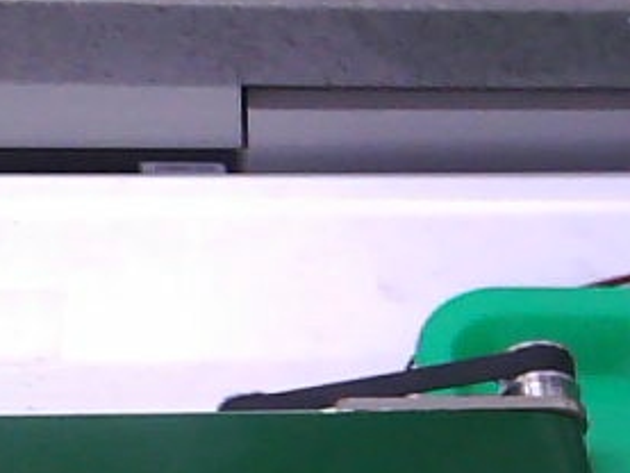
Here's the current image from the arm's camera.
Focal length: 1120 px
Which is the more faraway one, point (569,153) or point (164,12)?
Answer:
point (569,153)
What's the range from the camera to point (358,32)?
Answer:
44.9 cm
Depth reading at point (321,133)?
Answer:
51.1 cm
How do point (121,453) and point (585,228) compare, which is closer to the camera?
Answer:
point (121,453)
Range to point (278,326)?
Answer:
45.2 cm
